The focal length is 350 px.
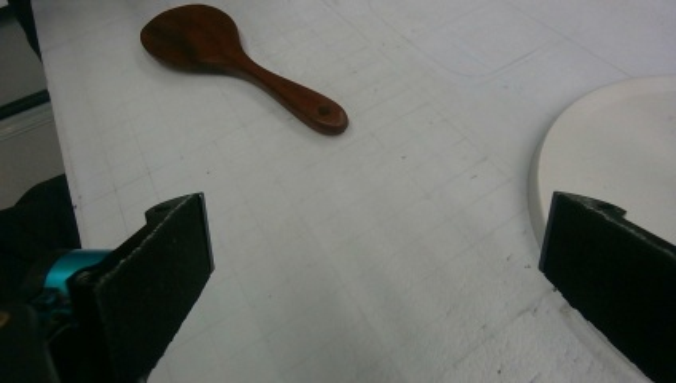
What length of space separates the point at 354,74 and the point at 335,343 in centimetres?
19.2

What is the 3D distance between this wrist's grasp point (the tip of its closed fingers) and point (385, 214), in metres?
0.093

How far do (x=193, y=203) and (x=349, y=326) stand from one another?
11.7 centimetres

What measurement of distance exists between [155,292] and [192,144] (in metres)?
0.194

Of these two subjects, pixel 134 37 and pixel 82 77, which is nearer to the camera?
pixel 82 77

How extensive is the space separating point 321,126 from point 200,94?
0.356 feet

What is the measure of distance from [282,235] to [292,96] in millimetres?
100

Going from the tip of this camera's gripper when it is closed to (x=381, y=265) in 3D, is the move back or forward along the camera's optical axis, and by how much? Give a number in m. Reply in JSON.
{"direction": "forward", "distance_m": 0.076}

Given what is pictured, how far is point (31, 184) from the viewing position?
1.084m

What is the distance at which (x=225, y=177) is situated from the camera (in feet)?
0.743

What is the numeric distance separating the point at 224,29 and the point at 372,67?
131mm

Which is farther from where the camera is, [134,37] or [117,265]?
[134,37]

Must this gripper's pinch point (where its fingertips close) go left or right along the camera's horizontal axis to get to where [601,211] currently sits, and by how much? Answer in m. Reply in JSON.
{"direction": "right", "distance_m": 0.051}

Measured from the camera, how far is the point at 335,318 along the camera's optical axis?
176mm

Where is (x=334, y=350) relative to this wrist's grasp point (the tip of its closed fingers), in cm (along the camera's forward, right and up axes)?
(5.6, -1.1, -7.1)

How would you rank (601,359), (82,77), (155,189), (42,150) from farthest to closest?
(42,150) → (82,77) → (155,189) → (601,359)

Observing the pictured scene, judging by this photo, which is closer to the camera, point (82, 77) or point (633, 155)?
point (633, 155)

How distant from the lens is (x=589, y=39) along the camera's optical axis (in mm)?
266

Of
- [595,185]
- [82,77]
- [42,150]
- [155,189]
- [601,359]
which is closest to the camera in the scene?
[601,359]

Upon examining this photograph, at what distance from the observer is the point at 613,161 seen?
197mm

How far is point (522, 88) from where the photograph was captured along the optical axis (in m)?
0.245

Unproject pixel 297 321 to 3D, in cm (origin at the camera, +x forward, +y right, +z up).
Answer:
(17.7, -2.1, -6.7)

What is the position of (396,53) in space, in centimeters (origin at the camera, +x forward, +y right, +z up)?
(27.5, 4.7, 10.9)

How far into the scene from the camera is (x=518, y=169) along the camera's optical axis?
0.211 meters

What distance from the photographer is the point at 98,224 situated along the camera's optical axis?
0.217 metres

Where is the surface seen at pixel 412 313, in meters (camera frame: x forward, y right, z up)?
(0.174, 0.038, -0.062)

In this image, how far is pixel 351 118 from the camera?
0.799 ft
